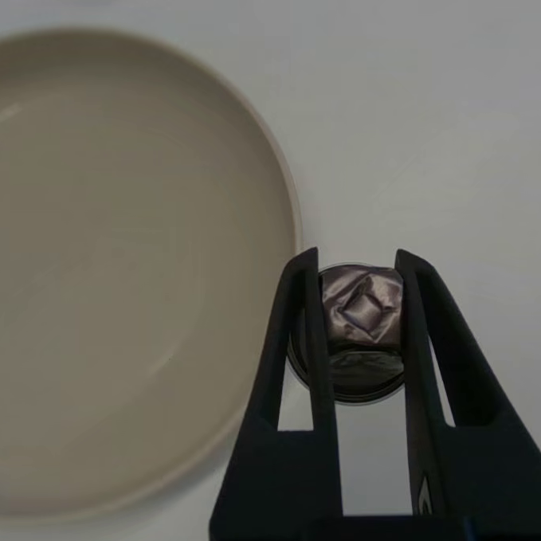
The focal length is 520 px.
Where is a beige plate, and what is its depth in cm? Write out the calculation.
Position in the image: (51, 239)
Edges: (50, 32), (50, 519)
Size in pixels = 519 - 32 = 487 px
True size ≈ 21.3 cm
Depth = focal length * true size / size in pixels = 520 * 21.3 / 487 = 22.7 cm
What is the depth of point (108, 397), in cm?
22.5
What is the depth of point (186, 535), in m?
0.218
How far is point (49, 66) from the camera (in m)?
0.244
